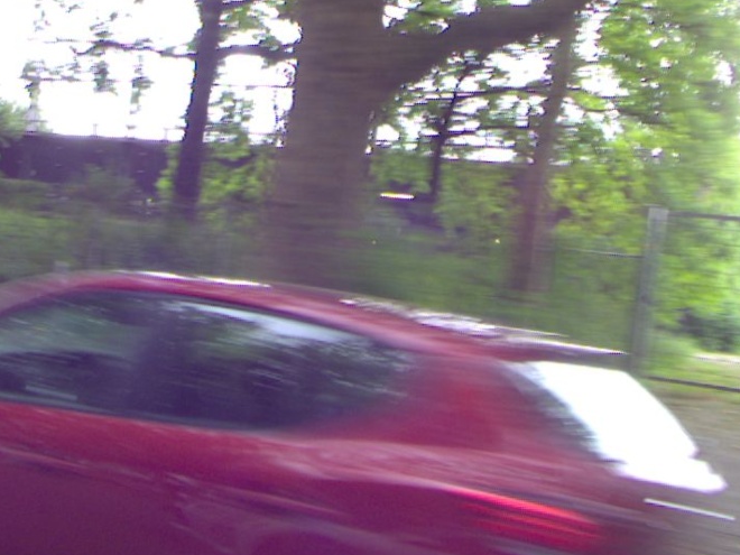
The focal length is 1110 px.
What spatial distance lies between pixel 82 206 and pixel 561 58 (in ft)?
26.8

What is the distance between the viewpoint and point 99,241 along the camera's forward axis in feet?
58.2

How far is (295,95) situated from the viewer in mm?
6981

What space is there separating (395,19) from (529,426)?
4459 millimetres

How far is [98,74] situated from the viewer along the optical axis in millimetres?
30811

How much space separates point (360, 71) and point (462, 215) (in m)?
21.0

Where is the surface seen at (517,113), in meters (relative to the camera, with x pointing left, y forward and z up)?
(-3.69, 28.82, 4.02)

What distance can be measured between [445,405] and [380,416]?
206 millimetres

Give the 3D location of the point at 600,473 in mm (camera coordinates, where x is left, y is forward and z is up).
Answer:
(-627, 3168, -522)

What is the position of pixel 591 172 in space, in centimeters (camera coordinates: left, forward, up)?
(-524, 2742, 244)

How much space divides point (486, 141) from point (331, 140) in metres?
20.3

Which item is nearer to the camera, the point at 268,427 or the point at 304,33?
the point at 268,427

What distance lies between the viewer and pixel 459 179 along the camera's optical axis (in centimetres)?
2934

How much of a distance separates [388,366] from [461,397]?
237 mm

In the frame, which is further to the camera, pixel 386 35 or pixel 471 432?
pixel 386 35

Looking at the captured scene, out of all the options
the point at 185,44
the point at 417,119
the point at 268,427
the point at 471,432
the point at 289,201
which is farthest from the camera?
the point at 185,44

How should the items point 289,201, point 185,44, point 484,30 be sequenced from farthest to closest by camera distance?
point 185,44 > point 484,30 > point 289,201

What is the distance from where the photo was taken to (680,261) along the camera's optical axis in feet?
71.7

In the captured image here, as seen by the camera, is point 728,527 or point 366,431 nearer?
point 366,431

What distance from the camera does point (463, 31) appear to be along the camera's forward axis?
7448 millimetres

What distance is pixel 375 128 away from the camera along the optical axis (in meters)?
7.00

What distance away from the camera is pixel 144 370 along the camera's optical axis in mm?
3613

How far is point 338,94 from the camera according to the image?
6.87 metres
